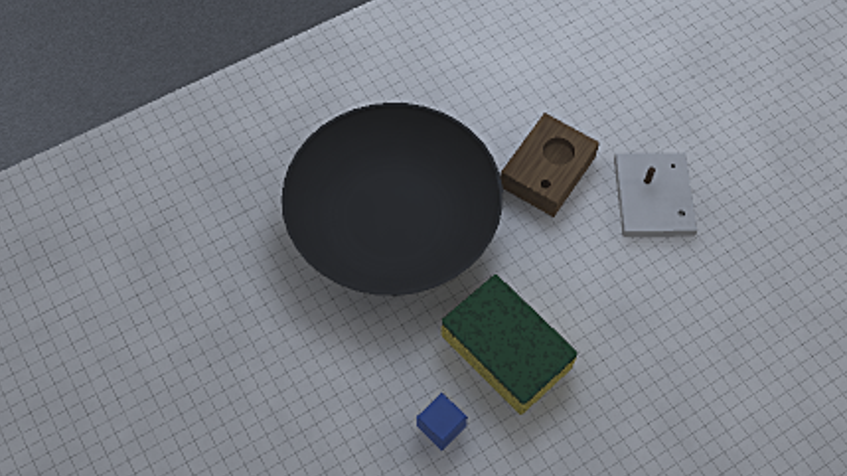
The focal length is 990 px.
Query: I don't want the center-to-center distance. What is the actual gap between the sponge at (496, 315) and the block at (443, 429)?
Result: About 3.5 cm.
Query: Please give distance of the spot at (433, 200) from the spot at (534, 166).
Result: About 8.8 cm.
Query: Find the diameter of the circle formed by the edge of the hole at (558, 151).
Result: About 2.7 cm.
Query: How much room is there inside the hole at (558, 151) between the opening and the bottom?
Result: About 0.9 cm.
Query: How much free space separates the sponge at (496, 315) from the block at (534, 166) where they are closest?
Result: About 8.4 cm.
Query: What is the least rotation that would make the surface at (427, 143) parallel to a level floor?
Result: About 39 degrees.
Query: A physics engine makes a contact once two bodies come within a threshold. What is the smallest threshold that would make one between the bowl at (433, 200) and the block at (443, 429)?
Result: About 7.8 cm.
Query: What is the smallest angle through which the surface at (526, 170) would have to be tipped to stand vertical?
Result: About 89 degrees.
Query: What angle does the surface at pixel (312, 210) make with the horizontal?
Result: About 37 degrees.
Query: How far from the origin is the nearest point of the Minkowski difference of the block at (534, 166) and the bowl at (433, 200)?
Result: About 1.1 cm.
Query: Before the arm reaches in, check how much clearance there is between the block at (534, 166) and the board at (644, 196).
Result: About 1.6 cm.
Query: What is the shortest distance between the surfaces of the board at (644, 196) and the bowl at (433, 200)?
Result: About 10.5 cm.
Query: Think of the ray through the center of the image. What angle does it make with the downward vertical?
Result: About 27 degrees.
